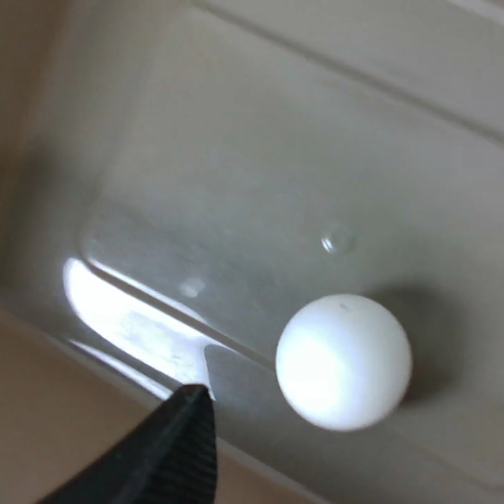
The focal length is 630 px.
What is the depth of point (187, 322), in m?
0.215
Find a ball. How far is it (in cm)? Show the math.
Pixel: (342, 352)
Endpoints: (322, 297), (364, 427)
Size in the image = sqrt((364 - 322)**2 + (427 - 297)**2) = 137 px
Physical size ~ 3.7 cm
Depth = focal length * physical size / size in the image = 630 * 3.7 / 137 = 17.0 cm
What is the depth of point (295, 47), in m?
0.203
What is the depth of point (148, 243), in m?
0.217
